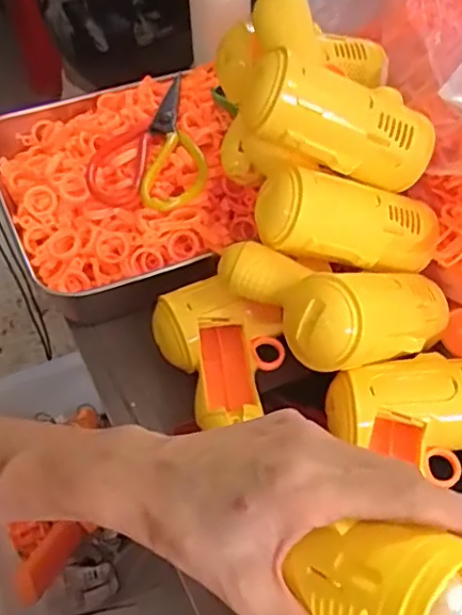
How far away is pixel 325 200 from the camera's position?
0.407m

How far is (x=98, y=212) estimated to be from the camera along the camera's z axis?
0.478 metres

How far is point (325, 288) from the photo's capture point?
35.9cm

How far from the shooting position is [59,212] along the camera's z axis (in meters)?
0.487

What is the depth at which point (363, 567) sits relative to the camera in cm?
22.2

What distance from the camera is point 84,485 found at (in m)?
0.276

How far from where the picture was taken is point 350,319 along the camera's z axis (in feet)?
1.173

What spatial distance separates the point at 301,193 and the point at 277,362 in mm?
117

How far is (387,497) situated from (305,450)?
3.6cm

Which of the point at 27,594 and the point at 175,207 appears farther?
the point at 27,594

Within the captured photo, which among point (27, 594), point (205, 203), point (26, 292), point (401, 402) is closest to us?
point (401, 402)

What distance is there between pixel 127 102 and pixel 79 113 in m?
0.055

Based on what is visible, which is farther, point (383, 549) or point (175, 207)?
point (175, 207)

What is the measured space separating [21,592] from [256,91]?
1.586 feet

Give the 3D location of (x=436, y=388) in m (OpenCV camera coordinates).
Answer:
(0.126, 0.050, 0.375)

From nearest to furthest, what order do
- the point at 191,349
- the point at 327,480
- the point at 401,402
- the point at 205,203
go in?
the point at 327,480
the point at 401,402
the point at 191,349
the point at 205,203

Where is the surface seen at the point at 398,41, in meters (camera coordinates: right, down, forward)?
(0.138, -0.219, 0.506)

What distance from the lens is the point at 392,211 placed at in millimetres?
428

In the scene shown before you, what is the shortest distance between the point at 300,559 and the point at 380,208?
0.256 metres

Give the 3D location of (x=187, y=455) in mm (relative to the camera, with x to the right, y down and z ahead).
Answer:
(-18, 64, 271)

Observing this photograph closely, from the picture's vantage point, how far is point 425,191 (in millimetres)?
473

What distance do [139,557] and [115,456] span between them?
0.412 metres

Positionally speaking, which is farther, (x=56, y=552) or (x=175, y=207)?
(x=56, y=552)
